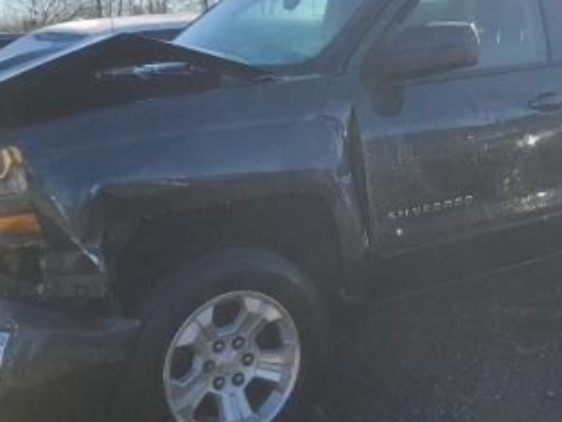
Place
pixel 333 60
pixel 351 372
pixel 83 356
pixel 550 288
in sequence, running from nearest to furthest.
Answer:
pixel 83 356, pixel 333 60, pixel 351 372, pixel 550 288

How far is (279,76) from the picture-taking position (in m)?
3.63

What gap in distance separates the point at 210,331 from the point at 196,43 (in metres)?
1.75

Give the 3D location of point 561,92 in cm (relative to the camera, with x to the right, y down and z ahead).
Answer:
(128, -54, 420)

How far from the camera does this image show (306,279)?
358cm

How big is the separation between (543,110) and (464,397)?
4.36 feet

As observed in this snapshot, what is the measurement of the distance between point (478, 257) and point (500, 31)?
1060 millimetres

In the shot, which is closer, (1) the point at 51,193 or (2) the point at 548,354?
(1) the point at 51,193

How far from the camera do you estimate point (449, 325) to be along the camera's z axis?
493 cm

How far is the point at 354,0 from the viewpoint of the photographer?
3.95 meters

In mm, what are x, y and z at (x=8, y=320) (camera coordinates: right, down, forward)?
(-856, 346, 3034)

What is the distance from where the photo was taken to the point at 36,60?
331 centimetres

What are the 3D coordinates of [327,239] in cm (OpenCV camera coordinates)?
(19, 11, 369)

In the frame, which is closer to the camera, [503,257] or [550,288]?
[503,257]

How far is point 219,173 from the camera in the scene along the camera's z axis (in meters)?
3.30

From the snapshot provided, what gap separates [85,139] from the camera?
3117mm

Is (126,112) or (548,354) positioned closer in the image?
(126,112)

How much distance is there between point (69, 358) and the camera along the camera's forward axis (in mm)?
3023

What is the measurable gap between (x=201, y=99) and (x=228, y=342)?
0.88 metres

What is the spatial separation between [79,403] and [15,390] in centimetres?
21

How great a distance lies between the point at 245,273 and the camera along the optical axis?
3.37 meters

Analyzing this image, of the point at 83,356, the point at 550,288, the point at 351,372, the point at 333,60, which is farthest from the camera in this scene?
the point at 550,288

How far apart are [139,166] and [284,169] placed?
0.55m
